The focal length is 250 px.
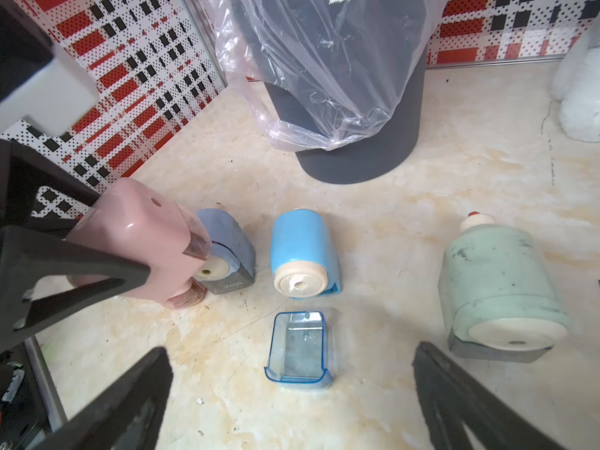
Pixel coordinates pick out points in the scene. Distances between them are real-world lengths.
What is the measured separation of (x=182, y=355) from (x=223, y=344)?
5.4cm

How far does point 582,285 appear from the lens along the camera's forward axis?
222 millimetres

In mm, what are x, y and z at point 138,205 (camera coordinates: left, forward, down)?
(108, 165, -12)

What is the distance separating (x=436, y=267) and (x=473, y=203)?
9.1 cm

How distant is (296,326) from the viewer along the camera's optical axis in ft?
0.890

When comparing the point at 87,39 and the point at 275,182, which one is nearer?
the point at 275,182

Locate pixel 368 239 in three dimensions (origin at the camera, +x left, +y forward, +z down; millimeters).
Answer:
(-83, 309, 16)

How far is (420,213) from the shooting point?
0.310m

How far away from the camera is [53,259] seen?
0.124m

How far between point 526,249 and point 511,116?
286 mm

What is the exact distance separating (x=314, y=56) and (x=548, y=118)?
1.075 feet

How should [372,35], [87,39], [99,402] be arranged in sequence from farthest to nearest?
[87,39] > [372,35] > [99,402]

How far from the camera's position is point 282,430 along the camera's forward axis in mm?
221

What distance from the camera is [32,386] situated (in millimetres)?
313

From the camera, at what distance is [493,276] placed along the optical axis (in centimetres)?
16.2

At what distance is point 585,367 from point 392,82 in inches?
10.08

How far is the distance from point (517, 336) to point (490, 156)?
0.250 m

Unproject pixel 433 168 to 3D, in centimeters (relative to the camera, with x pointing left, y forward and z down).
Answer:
(-17.7, 34.4, -7.0)

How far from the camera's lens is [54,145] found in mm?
528

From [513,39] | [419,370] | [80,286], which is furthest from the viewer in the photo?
[513,39]

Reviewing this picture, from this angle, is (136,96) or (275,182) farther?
(136,96)

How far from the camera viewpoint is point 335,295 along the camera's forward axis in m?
0.280

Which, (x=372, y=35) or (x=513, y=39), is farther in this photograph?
(x=513, y=39)
